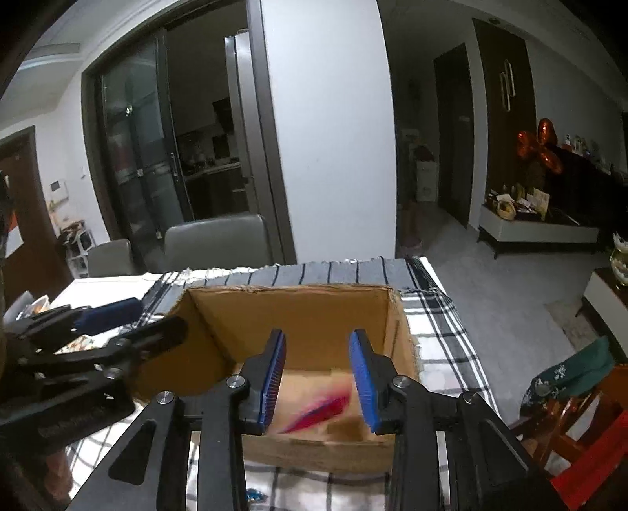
Prompt: How much distance separates the camera from point (406, 268)?
(A) 104.0 cm
(B) 73.1 cm
(C) 51.3 cm
(D) 36.1 cm
Response: C

Prompt: how far behind point (258, 473), depth-wise, is point (460, 116)?
(A) 417.4 cm
(B) 172.4 cm
(C) 268.2 cm
Response: B

Prompt: between point (302, 188) and point (510, 277) which is further from camera
(A) point (302, 188)
(B) point (510, 277)
Response: B

Prompt: Point (334, 333): less than 50 cm from camera?
(A) Yes
(B) No
Response: A

